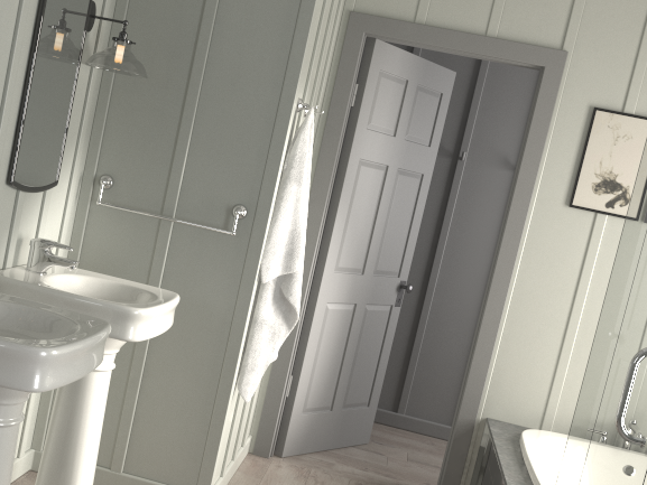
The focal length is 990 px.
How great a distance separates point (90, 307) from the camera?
305 cm

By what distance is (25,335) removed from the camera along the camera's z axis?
2680 mm

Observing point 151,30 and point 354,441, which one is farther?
point 354,441

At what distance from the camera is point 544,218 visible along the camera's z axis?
185 inches

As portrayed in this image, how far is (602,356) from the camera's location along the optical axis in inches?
113

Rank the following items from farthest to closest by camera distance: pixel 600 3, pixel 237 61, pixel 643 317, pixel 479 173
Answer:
1. pixel 479 173
2. pixel 600 3
3. pixel 237 61
4. pixel 643 317

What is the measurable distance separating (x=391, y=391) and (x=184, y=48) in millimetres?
3022

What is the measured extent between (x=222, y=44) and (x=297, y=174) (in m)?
0.57

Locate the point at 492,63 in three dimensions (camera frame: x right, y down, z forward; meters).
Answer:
(0.99, -1.05, 5.98)

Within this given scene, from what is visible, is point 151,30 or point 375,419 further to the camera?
point 375,419

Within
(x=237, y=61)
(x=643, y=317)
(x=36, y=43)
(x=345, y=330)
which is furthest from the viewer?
(x=345, y=330)

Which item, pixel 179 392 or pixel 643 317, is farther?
pixel 179 392

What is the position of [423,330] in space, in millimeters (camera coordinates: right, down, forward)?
(600, 539, 6080)

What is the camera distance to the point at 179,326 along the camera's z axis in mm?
3849

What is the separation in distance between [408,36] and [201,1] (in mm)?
1258

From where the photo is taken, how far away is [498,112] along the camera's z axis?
599cm

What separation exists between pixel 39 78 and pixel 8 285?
68 cm

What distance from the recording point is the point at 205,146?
3.81 meters

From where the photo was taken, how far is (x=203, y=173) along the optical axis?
381 cm

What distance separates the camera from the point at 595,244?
468 centimetres

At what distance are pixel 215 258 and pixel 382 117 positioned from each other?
151 centimetres

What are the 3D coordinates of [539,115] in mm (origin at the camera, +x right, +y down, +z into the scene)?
(981, -575, 4664)

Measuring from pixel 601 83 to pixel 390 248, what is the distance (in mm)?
1338
